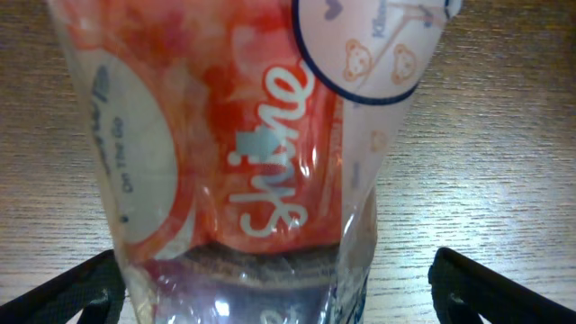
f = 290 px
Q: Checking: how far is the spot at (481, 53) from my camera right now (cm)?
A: 10.2 centimeters
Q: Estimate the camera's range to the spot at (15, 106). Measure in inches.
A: 4.2 inches
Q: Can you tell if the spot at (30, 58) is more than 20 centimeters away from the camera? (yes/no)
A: no
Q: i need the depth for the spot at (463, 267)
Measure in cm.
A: 8.2 centimeters
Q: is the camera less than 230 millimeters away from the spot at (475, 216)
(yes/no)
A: yes
